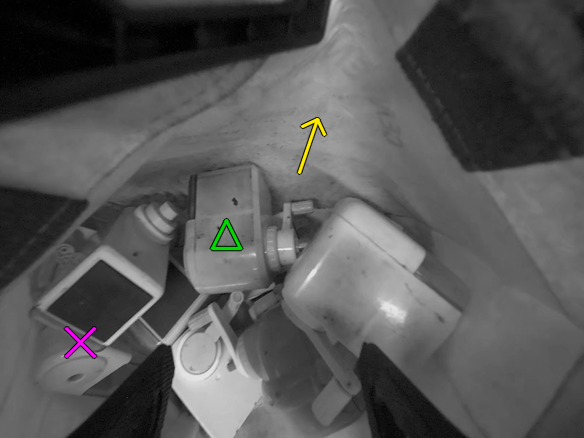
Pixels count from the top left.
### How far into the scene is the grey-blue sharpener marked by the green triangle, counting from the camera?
about 6.1 inches

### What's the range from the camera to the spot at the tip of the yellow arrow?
about 5.1 inches

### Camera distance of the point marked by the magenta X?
about 5.6 inches

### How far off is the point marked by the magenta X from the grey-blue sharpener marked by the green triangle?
about 4.4 inches

